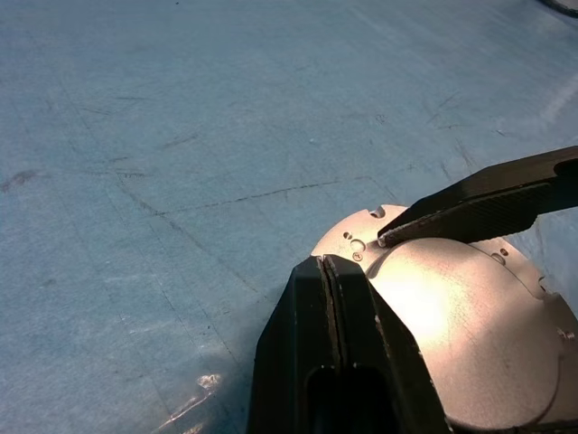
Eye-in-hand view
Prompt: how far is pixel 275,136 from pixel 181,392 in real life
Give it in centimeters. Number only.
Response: 13.8

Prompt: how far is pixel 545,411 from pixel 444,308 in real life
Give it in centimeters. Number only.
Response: 3.3

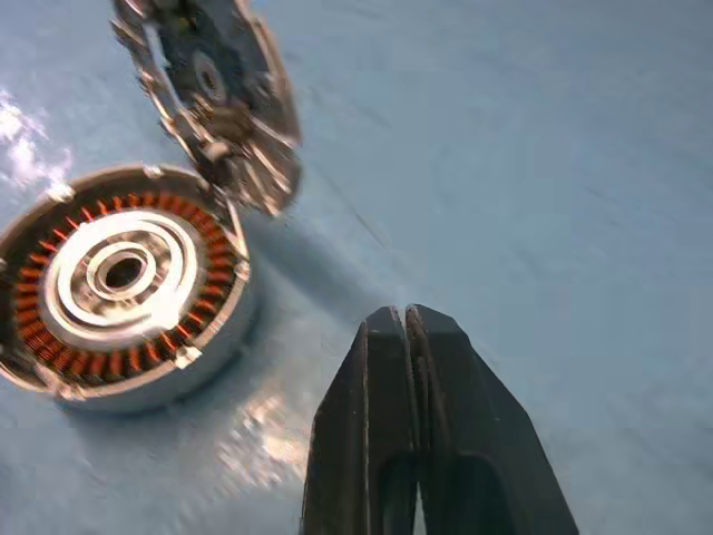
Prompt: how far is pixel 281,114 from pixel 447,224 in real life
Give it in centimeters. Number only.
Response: 12.2

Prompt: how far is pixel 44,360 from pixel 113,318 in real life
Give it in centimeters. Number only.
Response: 2.6

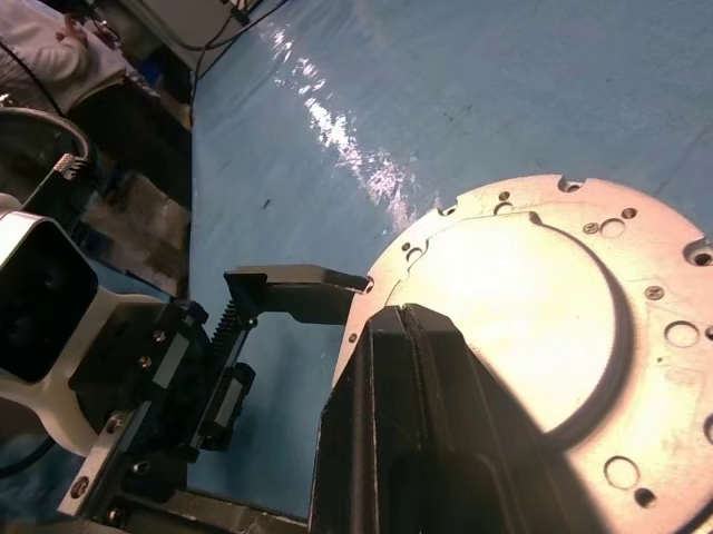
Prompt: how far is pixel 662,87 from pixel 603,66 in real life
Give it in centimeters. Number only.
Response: 3.1

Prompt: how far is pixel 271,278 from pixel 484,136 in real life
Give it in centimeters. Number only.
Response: 12.2

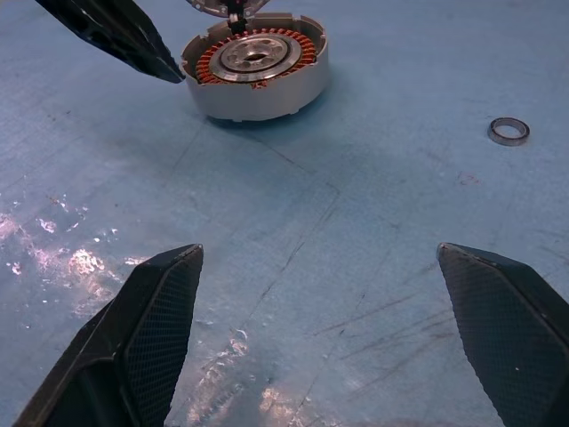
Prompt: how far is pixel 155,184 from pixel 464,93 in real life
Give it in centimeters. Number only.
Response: 20.0

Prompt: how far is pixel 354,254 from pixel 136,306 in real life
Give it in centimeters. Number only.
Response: 11.5

